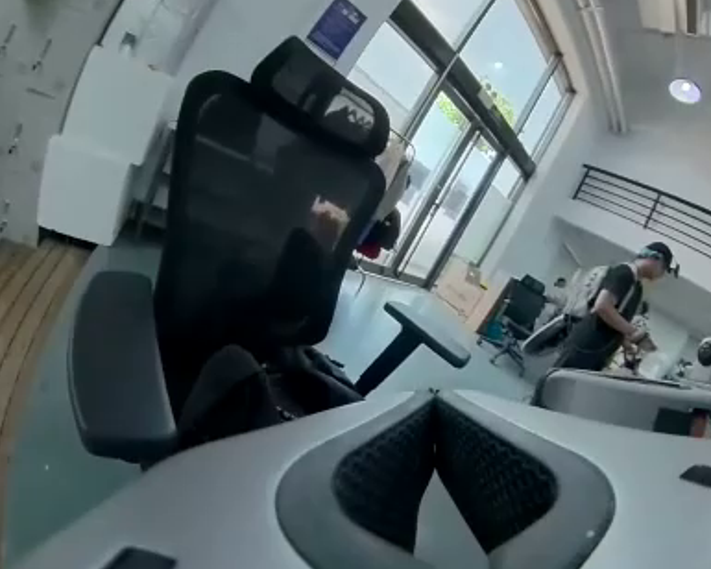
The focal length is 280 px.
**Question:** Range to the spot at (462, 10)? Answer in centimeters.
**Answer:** approx. 213 centimetres

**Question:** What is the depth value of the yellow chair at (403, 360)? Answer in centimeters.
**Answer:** yellow chair not visible

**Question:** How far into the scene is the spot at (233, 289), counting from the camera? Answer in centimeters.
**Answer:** approx. 62 centimetres

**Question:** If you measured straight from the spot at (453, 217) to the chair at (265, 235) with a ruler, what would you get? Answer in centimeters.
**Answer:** approx. 350 centimetres

